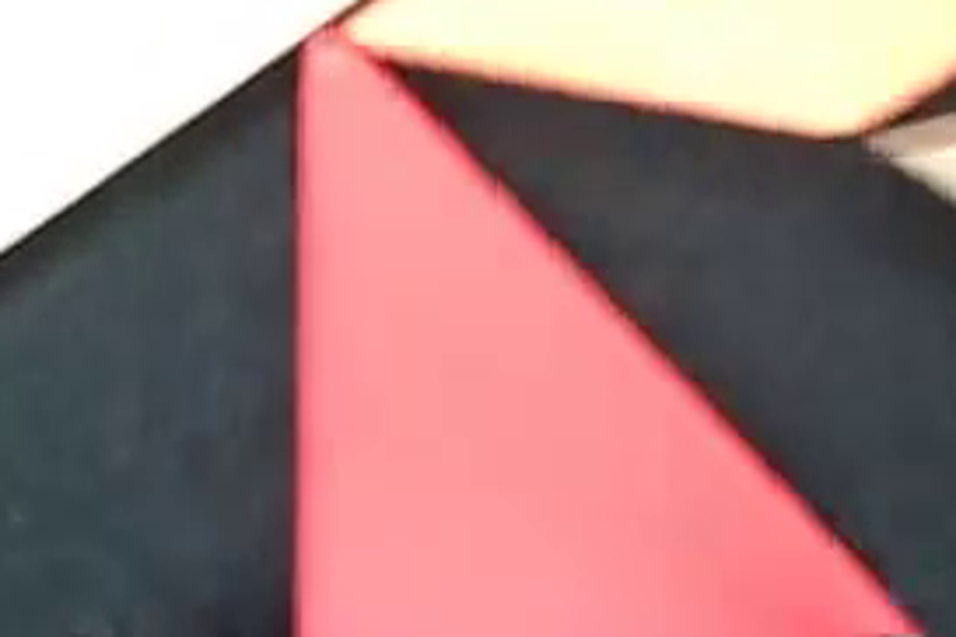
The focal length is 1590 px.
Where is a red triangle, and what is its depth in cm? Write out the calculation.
Pixel: (579, 624)
Edge pixels: (299, 559), (859, 564)
Apparent size = √((859 − 299)² + (564 − 559)²) = 560 px
True size ≈ 4.4 cm
Depth = focal length × true size ÷ apparent size = 1590 × 4.4 ÷ 560 = 12.5 cm
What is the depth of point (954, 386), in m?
0.122
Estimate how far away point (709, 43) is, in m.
0.108
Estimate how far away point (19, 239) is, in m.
0.116
